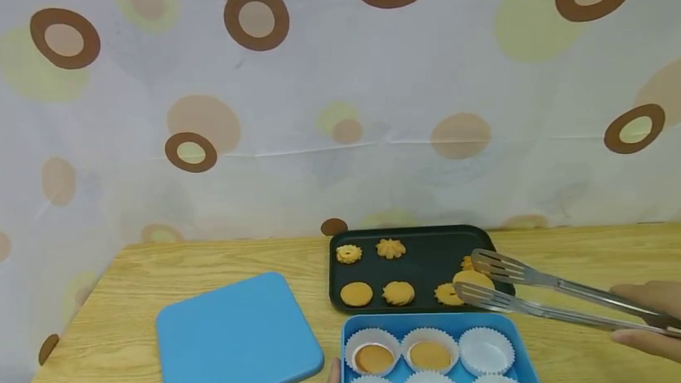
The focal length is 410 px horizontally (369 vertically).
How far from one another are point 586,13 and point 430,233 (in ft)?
1.19

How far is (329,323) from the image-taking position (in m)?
0.53

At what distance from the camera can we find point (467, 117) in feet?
1.78

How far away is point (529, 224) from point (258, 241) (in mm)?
429

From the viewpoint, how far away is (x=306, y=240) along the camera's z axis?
66.4cm

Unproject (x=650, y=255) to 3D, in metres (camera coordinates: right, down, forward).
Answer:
(0.428, 0.099, 0.600)

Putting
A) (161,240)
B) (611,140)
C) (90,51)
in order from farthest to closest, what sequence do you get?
(161,240) > (611,140) > (90,51)

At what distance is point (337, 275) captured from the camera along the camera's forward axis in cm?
58.7

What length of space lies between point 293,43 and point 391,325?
38.2 centimetres

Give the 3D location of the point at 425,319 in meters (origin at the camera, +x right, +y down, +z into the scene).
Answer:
(0.097, 0.166, 0.481)

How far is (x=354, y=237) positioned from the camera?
25.59 inches

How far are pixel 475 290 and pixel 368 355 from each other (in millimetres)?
151

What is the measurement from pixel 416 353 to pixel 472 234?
0.25m

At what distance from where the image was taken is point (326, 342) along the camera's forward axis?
502 millimetres

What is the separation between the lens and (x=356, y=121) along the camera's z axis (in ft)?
1.80

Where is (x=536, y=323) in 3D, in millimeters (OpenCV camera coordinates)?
(235, 178, 510)

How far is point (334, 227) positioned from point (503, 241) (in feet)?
0.82

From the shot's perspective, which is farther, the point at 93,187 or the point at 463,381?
the point at 93,187

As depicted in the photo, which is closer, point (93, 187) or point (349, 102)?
point (349, 102)

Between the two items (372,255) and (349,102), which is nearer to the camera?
(349,102)

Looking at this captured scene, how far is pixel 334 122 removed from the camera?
55.0 centimetres

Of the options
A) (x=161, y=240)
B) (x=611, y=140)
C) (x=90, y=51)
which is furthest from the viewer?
(x=161, y=240)

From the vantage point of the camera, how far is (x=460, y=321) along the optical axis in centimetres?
48.4
